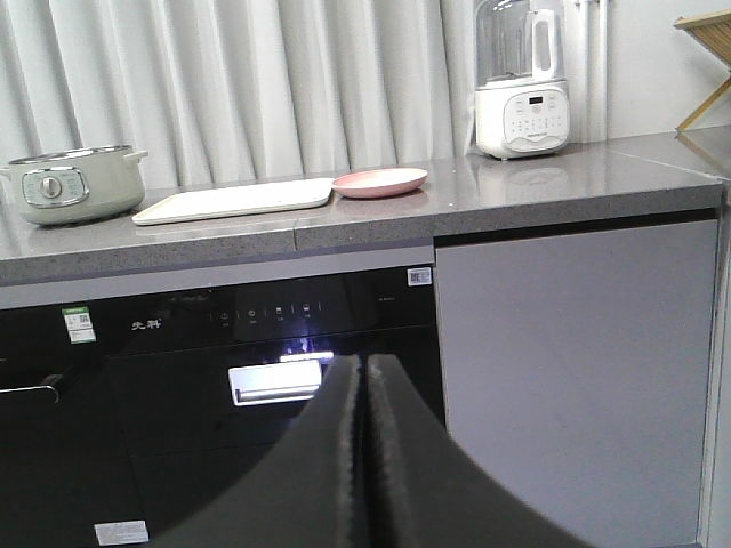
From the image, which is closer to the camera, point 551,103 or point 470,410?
point 470,410

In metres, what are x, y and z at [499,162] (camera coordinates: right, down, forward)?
(0.321, -0.223, 1.348)

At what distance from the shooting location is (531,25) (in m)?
1.31

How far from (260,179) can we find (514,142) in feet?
2.15

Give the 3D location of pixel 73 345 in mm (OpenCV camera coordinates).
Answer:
(-512, 157, 1002)

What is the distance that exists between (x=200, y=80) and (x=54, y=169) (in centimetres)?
52.3

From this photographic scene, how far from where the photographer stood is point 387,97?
1492mm

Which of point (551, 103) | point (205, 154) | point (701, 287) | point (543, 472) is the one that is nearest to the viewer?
point (701, 287)

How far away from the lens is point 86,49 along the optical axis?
1.47 metres

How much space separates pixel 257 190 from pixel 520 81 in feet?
2.13

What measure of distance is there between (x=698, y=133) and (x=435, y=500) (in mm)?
1599

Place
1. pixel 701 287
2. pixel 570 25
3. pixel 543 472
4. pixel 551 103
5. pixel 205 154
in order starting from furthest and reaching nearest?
pixel 205 154 → pixel 570 25 → pixel 551 103 → pixel 543 472 → pixel 701 287

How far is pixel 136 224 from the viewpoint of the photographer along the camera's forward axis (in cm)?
108.5

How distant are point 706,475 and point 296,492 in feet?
4.10

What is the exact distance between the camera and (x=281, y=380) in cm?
102.6

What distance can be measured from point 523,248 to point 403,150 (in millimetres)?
680

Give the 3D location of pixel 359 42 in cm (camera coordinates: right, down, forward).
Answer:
(-1.4, -55.0, 146.0)

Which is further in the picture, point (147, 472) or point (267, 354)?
point (147, 472)

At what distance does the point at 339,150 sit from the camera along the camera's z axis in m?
1.52

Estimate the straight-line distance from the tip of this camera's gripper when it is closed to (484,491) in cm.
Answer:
5.2

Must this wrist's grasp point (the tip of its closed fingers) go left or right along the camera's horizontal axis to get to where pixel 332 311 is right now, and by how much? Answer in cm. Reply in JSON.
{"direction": "left", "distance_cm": 5.6}

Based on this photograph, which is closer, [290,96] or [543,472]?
[543,472]

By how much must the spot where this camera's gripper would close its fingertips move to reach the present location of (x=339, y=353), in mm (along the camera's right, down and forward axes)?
(-45, 144, 888)

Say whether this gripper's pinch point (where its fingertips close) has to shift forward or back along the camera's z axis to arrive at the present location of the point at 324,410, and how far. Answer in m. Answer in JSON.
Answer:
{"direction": "back", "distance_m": 0.029}

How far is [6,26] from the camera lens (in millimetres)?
1463

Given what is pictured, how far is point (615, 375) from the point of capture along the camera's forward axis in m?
1.01

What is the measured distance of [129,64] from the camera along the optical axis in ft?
4.80
